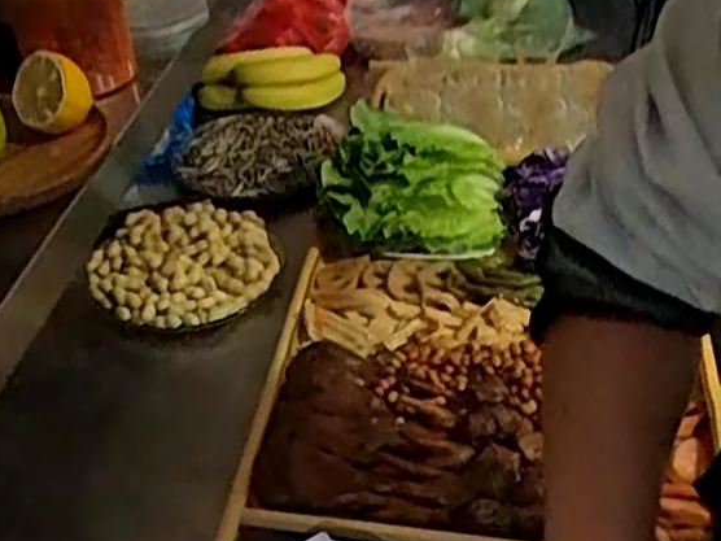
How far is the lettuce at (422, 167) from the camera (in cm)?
80.6
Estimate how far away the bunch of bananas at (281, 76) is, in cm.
105.9
